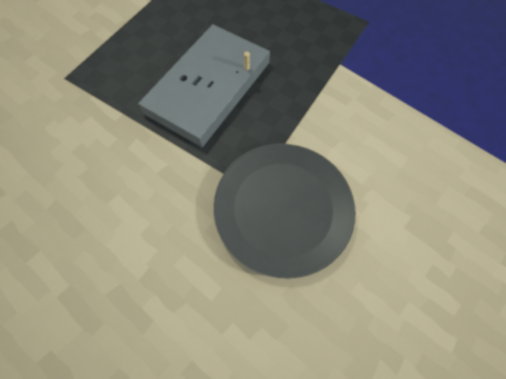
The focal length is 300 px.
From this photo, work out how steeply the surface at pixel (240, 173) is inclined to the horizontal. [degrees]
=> 21
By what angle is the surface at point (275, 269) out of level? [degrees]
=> 23
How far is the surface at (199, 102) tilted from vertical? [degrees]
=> 90
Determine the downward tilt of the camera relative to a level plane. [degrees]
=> 68
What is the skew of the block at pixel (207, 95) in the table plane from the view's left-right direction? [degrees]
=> 58
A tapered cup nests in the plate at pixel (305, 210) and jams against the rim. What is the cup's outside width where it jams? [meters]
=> 0.178
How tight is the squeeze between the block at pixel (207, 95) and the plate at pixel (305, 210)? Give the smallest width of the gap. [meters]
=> 0.054
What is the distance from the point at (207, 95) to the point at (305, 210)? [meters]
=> 0.217
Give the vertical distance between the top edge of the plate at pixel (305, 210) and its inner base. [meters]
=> 0.010
